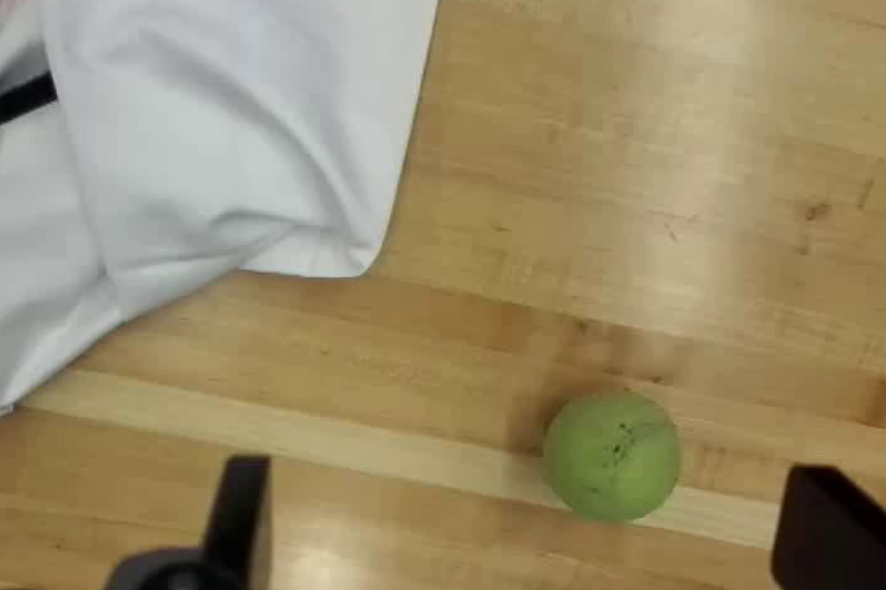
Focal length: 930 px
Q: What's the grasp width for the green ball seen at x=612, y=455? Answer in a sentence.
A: I'd put it at 65 mm.
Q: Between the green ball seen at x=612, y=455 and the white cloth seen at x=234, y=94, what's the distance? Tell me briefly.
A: ~237 mm
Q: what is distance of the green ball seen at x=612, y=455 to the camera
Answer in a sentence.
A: I'd say 434 mm.
